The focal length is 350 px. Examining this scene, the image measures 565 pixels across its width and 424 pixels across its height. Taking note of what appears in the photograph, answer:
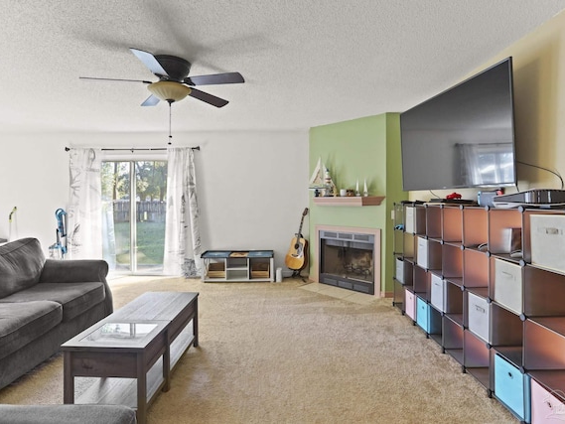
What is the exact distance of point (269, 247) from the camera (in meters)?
5.46

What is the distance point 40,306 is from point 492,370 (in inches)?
121

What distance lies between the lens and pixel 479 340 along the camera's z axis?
2465 millimetres

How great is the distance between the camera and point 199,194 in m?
5.48

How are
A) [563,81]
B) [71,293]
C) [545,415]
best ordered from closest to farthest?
[545,415] → [563,81] → [71,293]

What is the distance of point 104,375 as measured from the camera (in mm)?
1814

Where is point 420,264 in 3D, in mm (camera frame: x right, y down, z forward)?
(1263, 482, 3183)

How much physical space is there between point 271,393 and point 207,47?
2376 millimetres

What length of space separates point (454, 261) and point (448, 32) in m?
1.73

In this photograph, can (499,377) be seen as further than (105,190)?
No

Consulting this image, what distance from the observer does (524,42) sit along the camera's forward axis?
2.36 meters

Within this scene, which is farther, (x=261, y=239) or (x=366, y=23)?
(x=261, y=239)

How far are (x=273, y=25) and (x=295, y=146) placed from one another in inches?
127

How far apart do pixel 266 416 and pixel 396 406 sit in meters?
0.77

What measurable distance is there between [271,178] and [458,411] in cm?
399

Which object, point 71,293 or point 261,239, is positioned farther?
point 261,239

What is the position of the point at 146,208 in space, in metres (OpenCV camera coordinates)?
(-2.19, -0.06, 5.58)

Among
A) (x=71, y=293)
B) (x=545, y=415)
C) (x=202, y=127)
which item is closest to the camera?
(x=545, y=415)

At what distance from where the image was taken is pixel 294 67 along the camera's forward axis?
2.82 m

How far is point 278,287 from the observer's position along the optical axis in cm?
482

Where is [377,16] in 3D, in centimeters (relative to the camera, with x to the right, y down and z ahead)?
(57, -116, 207)

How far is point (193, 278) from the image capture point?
5.32 m

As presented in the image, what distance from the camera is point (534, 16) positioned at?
82.3 inches
